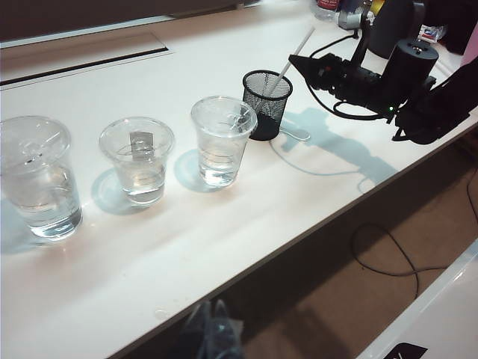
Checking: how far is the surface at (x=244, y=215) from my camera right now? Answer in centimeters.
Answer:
53.0 centimeters
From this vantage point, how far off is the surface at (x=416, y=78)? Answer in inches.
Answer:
19.4 inches
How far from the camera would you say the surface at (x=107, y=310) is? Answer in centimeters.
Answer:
40.8 centimeters
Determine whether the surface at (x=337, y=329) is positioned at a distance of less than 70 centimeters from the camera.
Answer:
no
